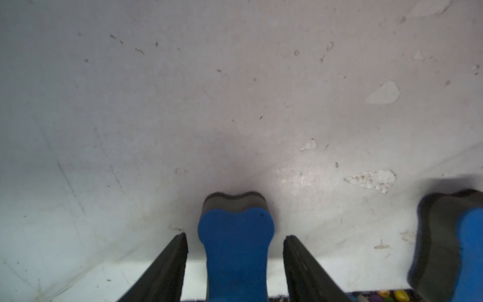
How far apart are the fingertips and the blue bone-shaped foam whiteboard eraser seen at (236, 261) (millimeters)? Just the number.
10
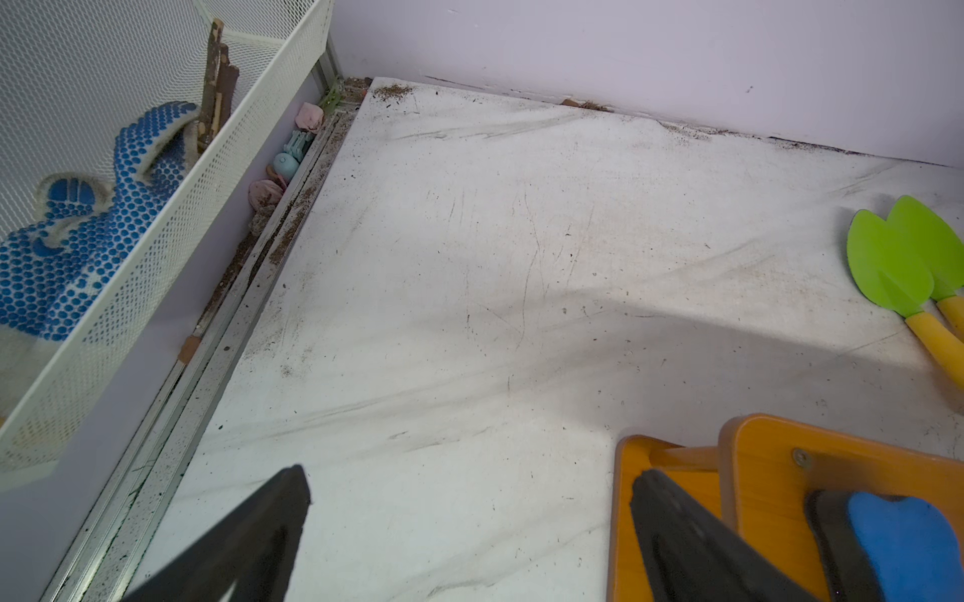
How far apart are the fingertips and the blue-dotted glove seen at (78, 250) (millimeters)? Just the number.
272
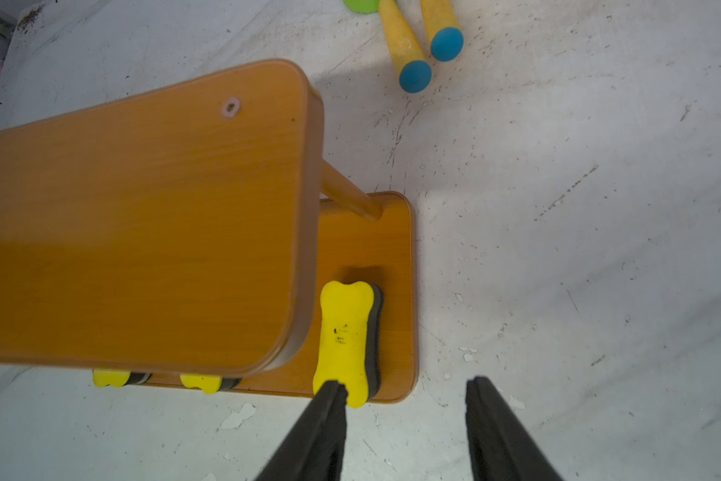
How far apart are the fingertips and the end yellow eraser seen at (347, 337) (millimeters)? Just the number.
109
